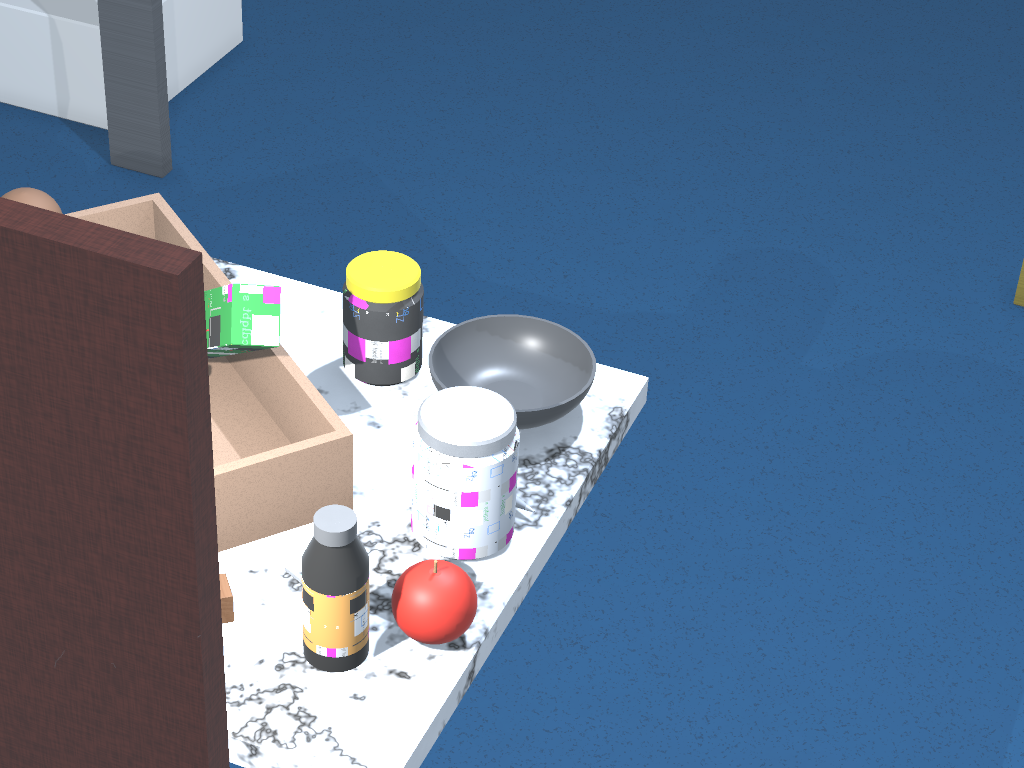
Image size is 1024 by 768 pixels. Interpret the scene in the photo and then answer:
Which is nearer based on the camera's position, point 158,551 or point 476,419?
point 158,551

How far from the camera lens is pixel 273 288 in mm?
1509

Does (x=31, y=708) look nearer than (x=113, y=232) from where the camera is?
No

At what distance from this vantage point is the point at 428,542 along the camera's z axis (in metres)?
1.52

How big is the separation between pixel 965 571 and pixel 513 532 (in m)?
1.42

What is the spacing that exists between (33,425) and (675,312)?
2439mm

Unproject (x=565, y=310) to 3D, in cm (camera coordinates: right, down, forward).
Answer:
(8.8, -12.2, 328.8)

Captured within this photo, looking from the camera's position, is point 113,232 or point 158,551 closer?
point 113,232

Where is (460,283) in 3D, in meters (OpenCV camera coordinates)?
(-0.086, -0.169, 3.340)

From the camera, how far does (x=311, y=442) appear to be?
1513 millimetres

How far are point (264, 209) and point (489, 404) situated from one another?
2.08 metres

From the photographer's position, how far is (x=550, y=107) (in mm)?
3858

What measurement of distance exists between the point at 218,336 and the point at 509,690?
45.46 inches

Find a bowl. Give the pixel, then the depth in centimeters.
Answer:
(517, 364), 172.3 centimeters

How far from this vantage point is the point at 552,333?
1717mm

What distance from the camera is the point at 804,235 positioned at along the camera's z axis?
3516 mm

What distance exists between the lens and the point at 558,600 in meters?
2.71

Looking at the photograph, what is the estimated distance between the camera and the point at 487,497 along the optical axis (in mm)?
1486
